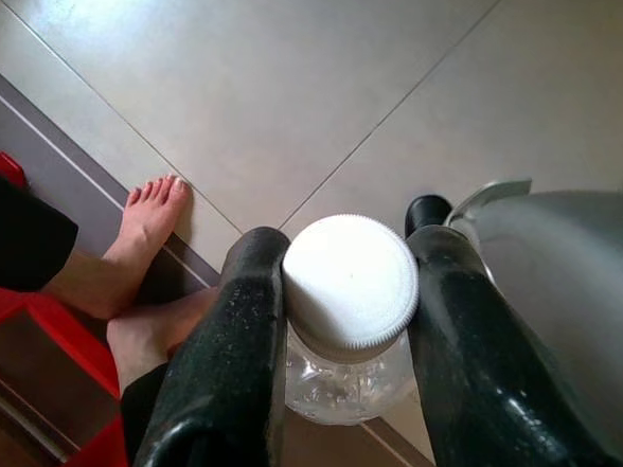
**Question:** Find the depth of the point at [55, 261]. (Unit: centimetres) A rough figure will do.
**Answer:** about 48 centimetres

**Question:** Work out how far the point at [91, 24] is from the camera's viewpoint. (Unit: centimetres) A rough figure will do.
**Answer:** about 65 centimetres

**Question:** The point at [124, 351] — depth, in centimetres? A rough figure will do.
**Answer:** about 62 centimetres

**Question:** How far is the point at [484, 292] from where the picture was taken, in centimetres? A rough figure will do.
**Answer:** about 7 centimetres

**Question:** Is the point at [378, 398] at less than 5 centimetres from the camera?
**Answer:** no

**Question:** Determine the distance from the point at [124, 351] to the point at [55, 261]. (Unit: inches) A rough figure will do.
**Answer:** about 8 inches

